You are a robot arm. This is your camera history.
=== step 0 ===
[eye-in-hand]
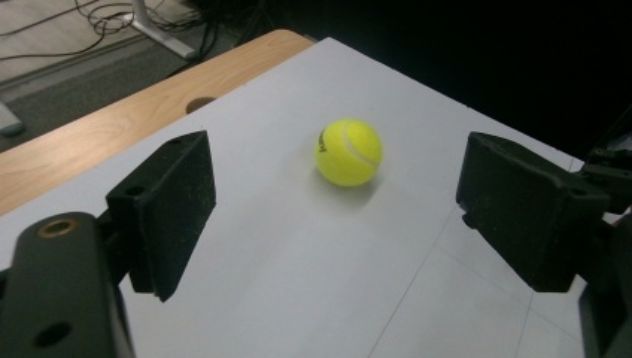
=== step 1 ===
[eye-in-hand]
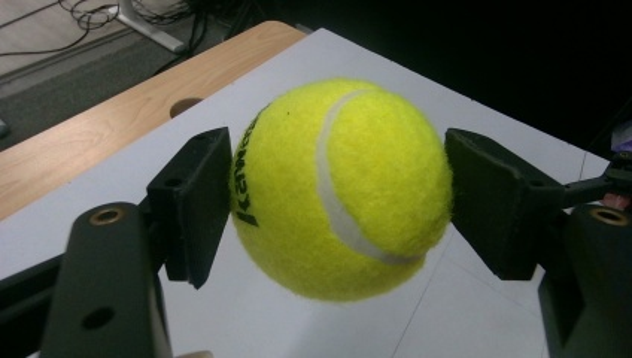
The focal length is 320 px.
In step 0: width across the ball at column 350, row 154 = 62 millimeters
